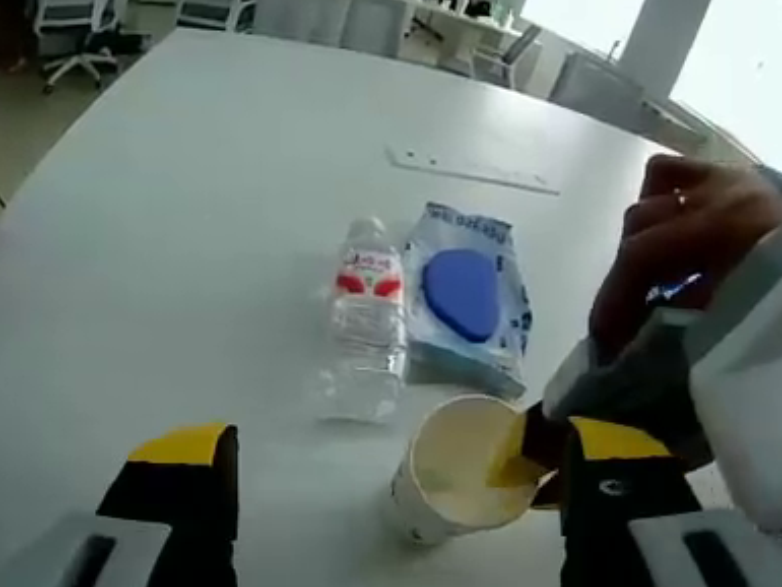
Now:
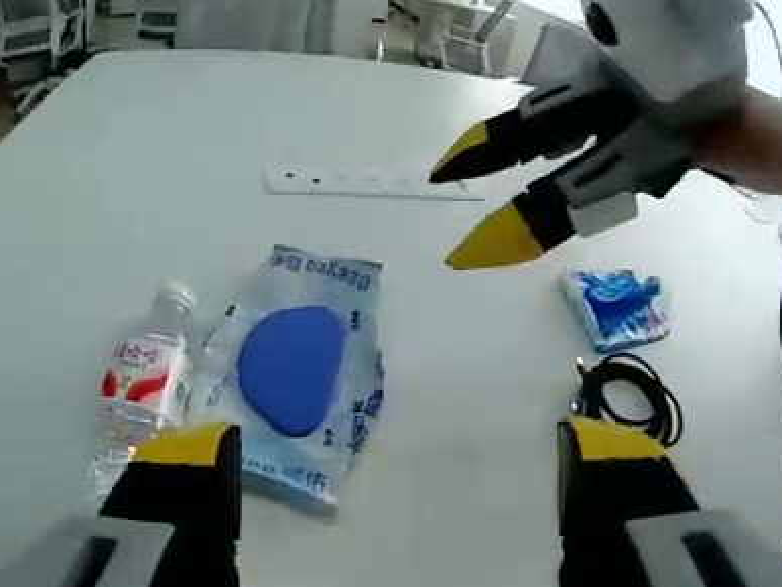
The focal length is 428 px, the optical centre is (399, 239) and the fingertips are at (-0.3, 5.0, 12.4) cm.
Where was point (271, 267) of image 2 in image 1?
[430, 218]
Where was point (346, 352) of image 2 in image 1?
[499, 284]
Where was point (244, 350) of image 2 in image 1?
[425, 277]
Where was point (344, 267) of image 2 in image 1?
[485, 223]
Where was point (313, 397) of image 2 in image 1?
[486, 313]
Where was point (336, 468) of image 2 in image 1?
[514, 363]
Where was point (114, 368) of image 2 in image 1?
[349, 272]
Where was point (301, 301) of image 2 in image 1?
[458, 245]
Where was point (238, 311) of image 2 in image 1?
[414, 248]
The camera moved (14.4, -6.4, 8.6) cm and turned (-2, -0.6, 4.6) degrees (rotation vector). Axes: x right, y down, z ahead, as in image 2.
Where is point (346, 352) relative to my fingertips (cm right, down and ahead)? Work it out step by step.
In image 1: (499, 284)
Lens distortion: small
Without the rotation = (499, 284) rotated by (2, 0.6, -4.6) degrees = (506, 261)
Shift in x = 506 − 346 = 160 px
Pixels from centre = 506 − 399 = 107 px
Depth = (focal length × move right − pixels from centre × move ahead) ÷ shift = (428 × 14.4 − 107 × 8.6) ÷ 160 = (6163.2 − 920.2) ÷ 160 = 5243 ÷ 160 = 32.8 cm
Right of the camera ≈ -4.2 cm
Down from the camera ≈ 8.9 cm
From the fingertips = (right, down, depth) − fingertips = (-4.2, 8.9, 32.8) − (-0.3, 5.0, 12.4) = (-3.9, 3.9, 20.4) cm
Between the fingers? no
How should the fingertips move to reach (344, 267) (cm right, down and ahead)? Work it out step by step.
In image 1: (485, 223)
Lens distortion: small
Without the rotation = (485, 223) rotated by (2, 0.6, -4.6) degrees = (488, 201)
Shift in x = 488 − 344 = 144 px
Pixels from centre = 488 − 399 = 89 px
Depth = (focal length × move right − pixels from centre × move ahead) ÷ shift = (428 × 14.4 − 89 × 8.6) ÷ 144 = (6163.2 − 765.4) ÷ 144 = 5397.8 ÷ 144 = 37.5 cm
Right of the camera = (x − centre x) × depth ÷ focal length = (344 − 399) × 37.5 ÷ 428 = -4.8 cm
Down from the camera = (y − centre y) × depth ÷ focal length = (267 − 239) × 37.5 ÷ 428 = 2.5 cm
From the fingertips = (right, down, depth) − fingertips = (-4.8, 2.5, 37.5) − (-0.3, 5.0, 12.4) = (-4.5, -2.5, 25.1) cm
Between the fingers? no
